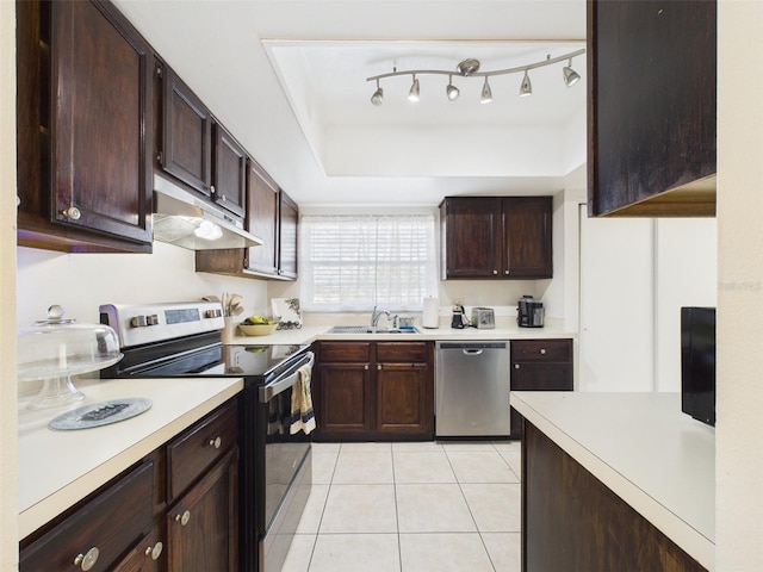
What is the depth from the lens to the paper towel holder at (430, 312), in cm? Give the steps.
Edges: (430, 296), (430, 328)
True size parallel to the image plane ≈ 30.1 cm
Apparent size = 328 - 296 = 32 px
Focal length ≈ 350 px
Depth = focal length * true size / apparent size = 350 * 30.1 / 32 = 329.2 cm
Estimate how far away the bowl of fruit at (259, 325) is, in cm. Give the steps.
Edges: (237, 325), (276, 325)
True size parallel to the image plane ≈ 30.4 cm
Apparent size = 276 - 237 = 39 px
Depth = focal length * true size / apparent size = 350 * 30.4 / 39 = 272.8 cm
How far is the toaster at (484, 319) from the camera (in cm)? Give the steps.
Edges: (471, 318), (495, 318)
True size parallel to the image plane ≈ 22.3 cm
Apparent size = 495 - 471 = 24 px
Depth = focal length * true size / apparent size = 350 * 22.3 / 24 = 325.2 cm
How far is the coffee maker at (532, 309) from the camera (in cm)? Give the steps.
Edges: (530, 295), (530, 327)
True size parallel to the image plane ≈ 29.2 cm
Apparent size = 327 - 295 = 32 px
Depth = focal length * true size / apparent size = 350 * 29.2 / 32 = 319.4 cm
